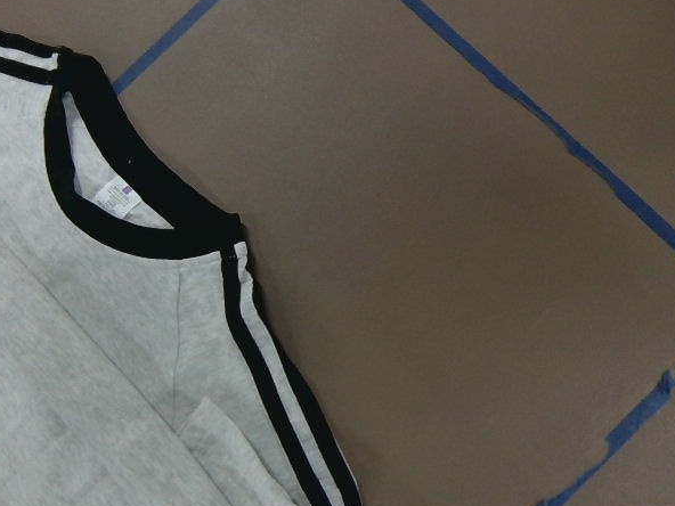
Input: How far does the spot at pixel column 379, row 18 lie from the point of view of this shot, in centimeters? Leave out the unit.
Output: 36.5
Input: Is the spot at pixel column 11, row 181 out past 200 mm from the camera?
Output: yes
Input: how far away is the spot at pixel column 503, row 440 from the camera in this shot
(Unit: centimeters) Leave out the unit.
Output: 32.4
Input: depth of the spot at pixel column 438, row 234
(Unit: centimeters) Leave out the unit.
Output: 34.3
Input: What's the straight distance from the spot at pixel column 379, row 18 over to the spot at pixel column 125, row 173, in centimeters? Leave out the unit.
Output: 20.7
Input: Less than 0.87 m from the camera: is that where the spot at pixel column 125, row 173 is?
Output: yes
